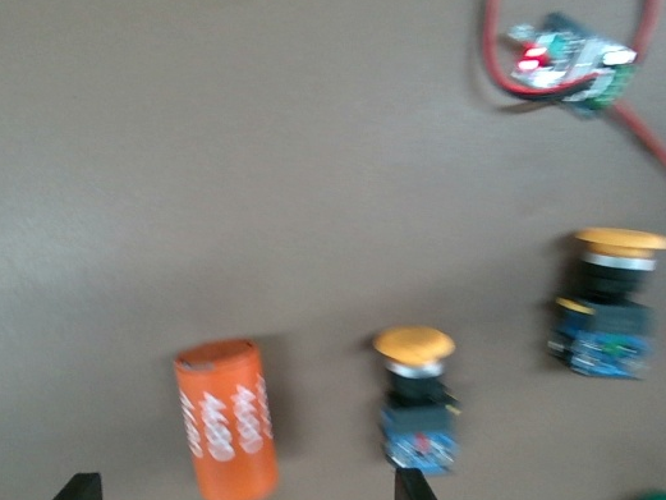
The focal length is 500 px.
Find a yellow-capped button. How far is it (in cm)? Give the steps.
Location: (413, 347)
Endpoints: (375, 346), (454, 346)
Size in pixels = 454 - 375 = 79 px
Actual size ≈ 4.2 cm
Depth = focal length * actual size / size in pixels = 500 * 4.2 / 79 = 26.6 cm
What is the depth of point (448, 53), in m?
0.260
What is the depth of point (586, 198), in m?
0.274
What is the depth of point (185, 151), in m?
0.270
